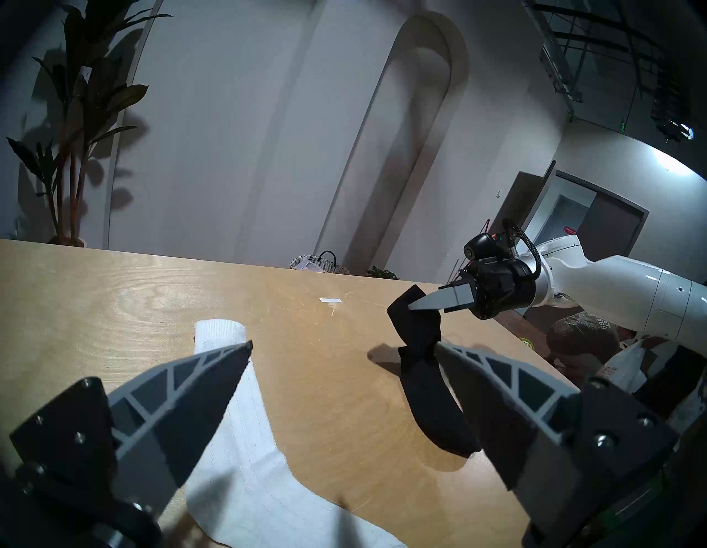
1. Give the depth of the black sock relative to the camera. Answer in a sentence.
The distance from the camera to the black sock comes out to 0.37 m.
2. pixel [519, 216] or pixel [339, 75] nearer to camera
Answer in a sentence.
Depth-wise, of pixel [519, 216] and pixel [339, 75], the nearer is pixel [339, 75].
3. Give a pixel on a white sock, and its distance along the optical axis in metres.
[245, 439], 0.21 m
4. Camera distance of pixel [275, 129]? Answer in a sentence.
The photo places pixel [275, 129] at a depth of 1.48 m.
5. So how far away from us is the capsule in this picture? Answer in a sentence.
I can't tell, because I don't see any capsule.
